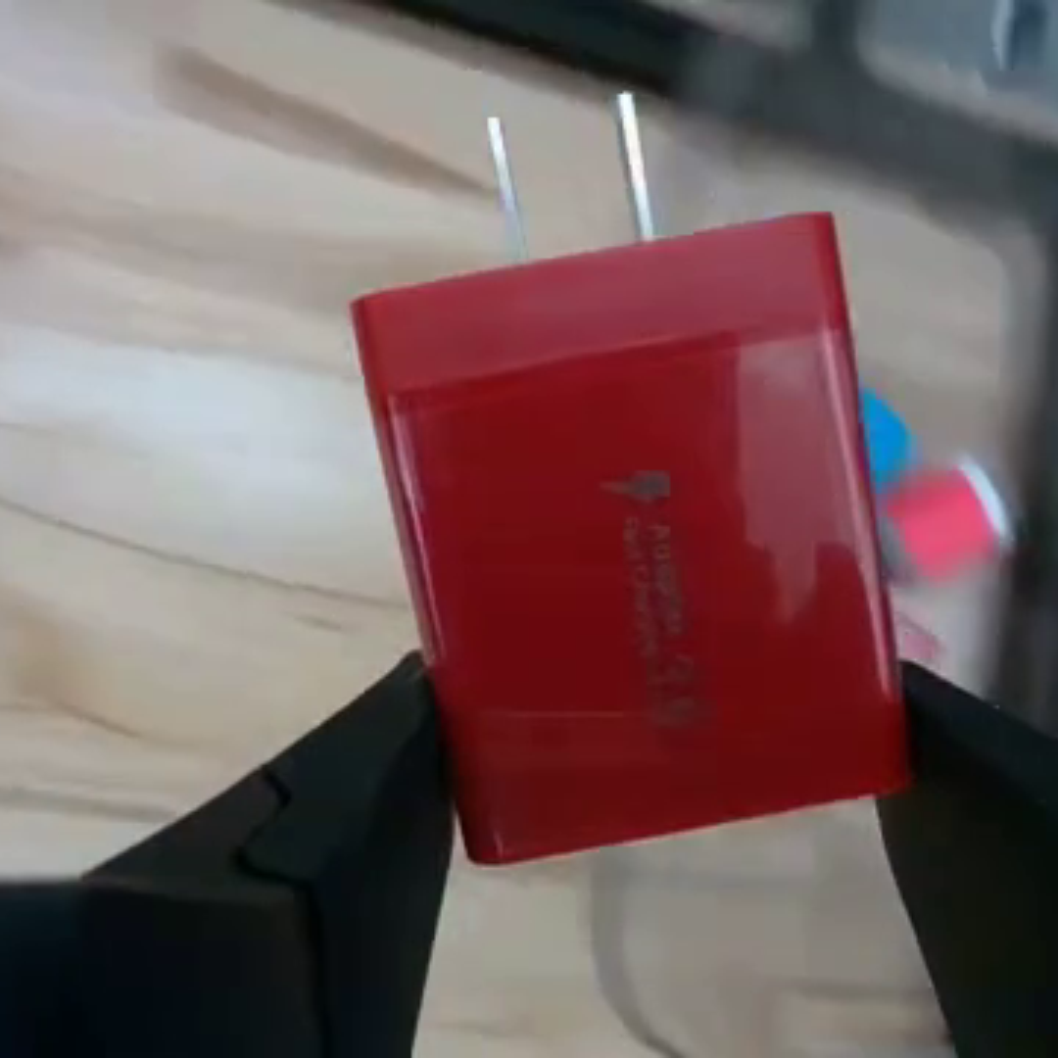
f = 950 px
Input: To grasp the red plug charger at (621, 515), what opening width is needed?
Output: About 4.3 cm.
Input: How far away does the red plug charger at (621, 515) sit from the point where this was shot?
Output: About 8.6 cm.
